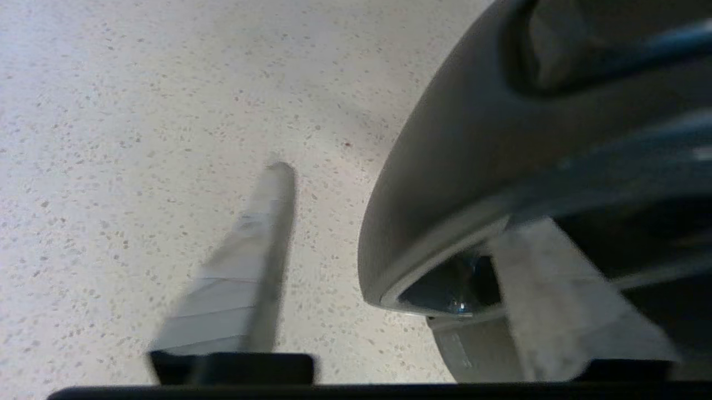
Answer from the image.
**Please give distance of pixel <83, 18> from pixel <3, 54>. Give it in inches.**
2.5 in

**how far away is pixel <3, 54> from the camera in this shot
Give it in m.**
0.274 m

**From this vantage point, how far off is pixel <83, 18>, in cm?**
29.6 cm

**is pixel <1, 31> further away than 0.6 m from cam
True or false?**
False

